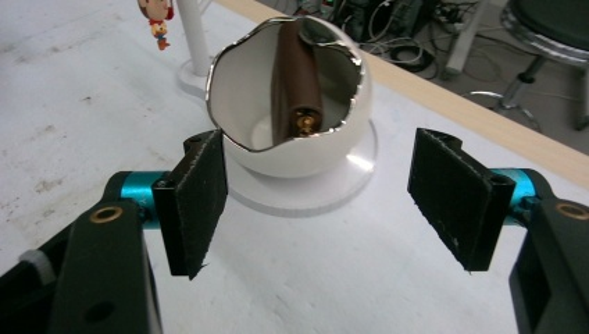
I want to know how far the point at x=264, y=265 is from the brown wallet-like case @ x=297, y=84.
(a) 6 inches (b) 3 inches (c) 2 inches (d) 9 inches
(a) 6 inches

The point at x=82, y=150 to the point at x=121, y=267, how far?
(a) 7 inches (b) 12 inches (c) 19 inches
(b) 12 inches

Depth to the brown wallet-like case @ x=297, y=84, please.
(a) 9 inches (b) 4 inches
(a) 9 inches

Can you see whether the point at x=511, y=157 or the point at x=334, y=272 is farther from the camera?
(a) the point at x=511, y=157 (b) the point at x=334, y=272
(a) the point at x=511, y=157

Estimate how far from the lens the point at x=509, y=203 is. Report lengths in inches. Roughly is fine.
3 inches

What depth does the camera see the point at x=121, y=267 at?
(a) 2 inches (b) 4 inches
(a) 2 inches

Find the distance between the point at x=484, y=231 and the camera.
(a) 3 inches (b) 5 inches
(a) 3 inches

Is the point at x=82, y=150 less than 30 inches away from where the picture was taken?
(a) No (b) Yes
(b) Yes

